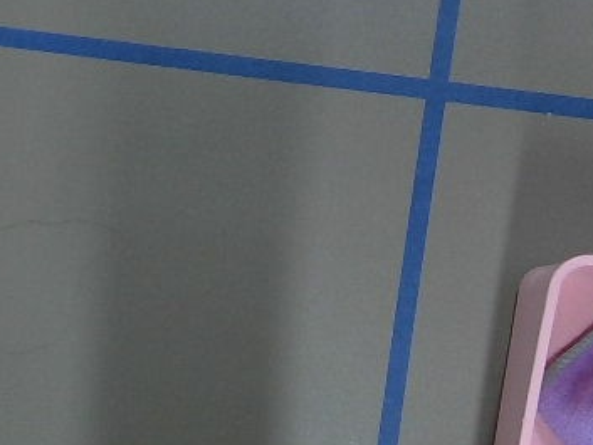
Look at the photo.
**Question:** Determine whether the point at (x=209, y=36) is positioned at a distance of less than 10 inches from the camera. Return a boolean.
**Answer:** false

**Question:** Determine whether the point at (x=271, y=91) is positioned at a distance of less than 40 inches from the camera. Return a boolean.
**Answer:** true

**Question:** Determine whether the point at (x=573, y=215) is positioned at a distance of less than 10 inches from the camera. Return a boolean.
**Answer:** false

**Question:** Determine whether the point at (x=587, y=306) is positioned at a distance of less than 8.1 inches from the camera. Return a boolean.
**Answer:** false

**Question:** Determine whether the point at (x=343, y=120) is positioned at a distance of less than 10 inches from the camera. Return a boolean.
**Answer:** false

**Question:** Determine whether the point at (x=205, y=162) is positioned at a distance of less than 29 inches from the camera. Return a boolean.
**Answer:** true

